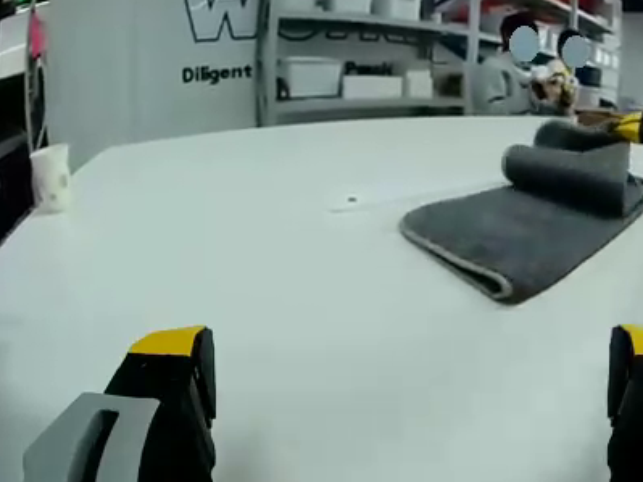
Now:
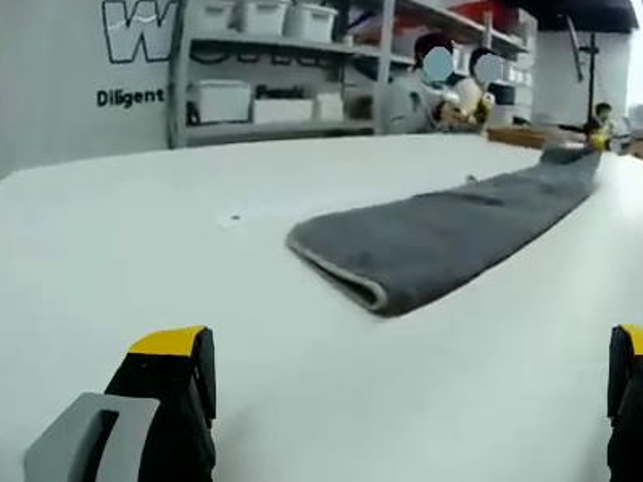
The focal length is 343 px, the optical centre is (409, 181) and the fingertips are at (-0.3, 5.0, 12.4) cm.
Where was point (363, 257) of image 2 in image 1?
[478, 246]
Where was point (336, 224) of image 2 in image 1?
[448, 213]
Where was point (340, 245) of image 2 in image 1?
[456, 235]
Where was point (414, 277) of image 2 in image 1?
[528, 269]
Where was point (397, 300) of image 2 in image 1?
[519, 290]
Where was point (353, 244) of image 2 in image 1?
[467, 233]
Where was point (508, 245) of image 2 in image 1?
[598, 239]
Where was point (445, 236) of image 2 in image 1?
[543, 226]
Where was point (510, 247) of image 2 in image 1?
[599, 241]
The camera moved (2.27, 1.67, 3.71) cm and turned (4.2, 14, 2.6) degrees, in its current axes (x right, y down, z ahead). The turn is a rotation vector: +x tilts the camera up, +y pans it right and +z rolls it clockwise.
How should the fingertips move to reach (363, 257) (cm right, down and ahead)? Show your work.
Same point in image 1: (478, 246)
Lens distortion: too large to triangulate
Depth ≈ 25.4 cm
Right of the camera = (x - centre x) × depth / focal length = (363 - 409) × 25.4 / 343 = -3.4 cm
Down from the camera = (y - centre y) × depth / focal length = (257 - 181) × 25.4 / 343 = 5.6 cm
From the fingertips = (right, down, depth) - fingertips = (-3.4, 5.6, 25.4) - (-0.3, 5.0, 12.4) = (-3.1, 0.6, 13.0) cm
Between the fingers? no
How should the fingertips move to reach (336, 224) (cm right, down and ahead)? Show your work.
Same point in image 1: (448, 213)
Lens distortion: small
Corrected for the turn = (448, 213) rotated by (-4.2, -14, -2.6) degrees = (366, 239)
Shift in x = 366 - 336 = 30 px
Pixels from centre = 366 - 409 = -43 px
Depth = (focal length × move right - pixels from centre × move ahead) / shift = (343 × 2.27 - (-43) × 3.71) / 30 = (778.61 - (-159.53)) / 30 = 938.14 / 30 = 31.3 cm
Right of the camera ≈ -6.9 cm
Down from the camera ≈ 4.0 cm
From the fingertips = (right, down, depth) - fingertips = (-6.9, 4.0, 31.3) - (-0.3, 5.0, 12.4) = (-6.6, -1.0, 18.9) cm
Between the fingers? no
